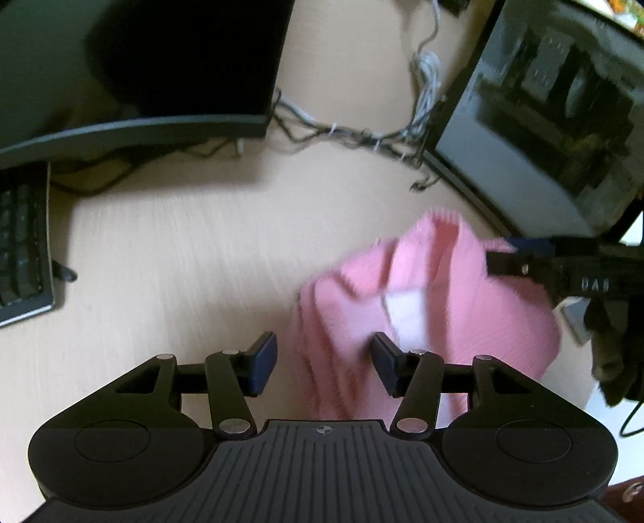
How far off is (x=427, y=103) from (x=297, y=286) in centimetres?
44.2

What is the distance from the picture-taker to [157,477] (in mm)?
41

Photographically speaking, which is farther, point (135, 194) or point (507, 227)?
point (507, 227)

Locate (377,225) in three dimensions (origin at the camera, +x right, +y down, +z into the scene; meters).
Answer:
(0.061, -0.047, 0.333)

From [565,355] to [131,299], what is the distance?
0.480 m

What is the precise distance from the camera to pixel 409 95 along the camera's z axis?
0.468m

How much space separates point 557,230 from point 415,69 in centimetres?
35.2

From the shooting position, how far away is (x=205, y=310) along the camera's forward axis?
0.670ft

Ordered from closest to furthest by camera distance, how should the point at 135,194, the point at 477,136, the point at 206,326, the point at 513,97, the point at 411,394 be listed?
the point at 411,394 → the point at 206,326 → the point at 135,194 → the point at 513,97 → the point at 477,136

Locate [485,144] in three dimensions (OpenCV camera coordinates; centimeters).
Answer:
(25.5, -19.4, 39.7)

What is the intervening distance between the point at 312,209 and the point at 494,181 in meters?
0.295

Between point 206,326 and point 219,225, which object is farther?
point 219,225

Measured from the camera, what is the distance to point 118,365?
0.508 feet

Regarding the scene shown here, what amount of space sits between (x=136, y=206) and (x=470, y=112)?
1.607 ft

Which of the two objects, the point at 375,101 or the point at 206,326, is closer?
the point at 206,326

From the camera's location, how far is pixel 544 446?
4.3 centimetres

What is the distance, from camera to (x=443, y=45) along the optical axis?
15.52 inches

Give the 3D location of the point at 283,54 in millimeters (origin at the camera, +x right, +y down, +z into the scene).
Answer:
(-54, -293, 336)

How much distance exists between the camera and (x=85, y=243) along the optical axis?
201 millimetres

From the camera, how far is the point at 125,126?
0.512ft

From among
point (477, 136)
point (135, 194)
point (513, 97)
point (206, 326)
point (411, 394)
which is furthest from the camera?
point (477, 136)

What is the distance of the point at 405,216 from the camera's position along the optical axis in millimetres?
367

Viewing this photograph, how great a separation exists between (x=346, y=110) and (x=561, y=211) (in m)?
0.364
